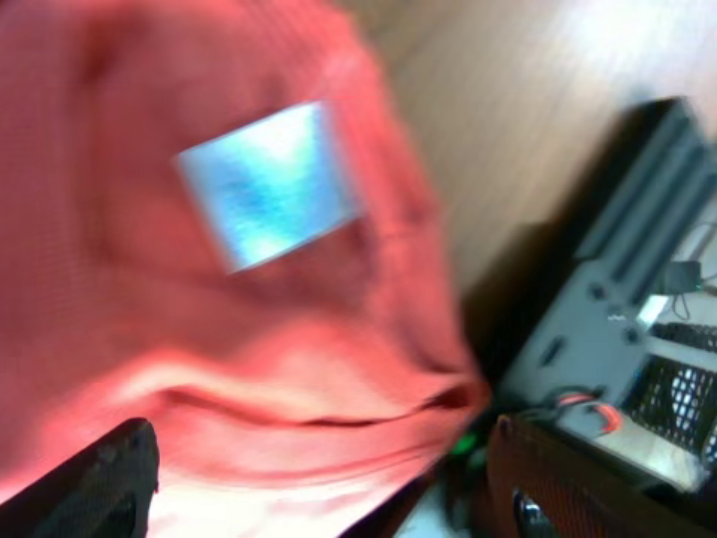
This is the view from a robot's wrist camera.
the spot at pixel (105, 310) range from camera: 11.6 centimeters.
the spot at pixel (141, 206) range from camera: 11.9 centimeters.
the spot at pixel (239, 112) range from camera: 12.3 centimeters.
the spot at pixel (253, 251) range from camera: 12.6 centimeters.
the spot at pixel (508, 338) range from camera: 22.3 centimeters.
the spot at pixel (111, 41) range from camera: 11.7 centimeters.
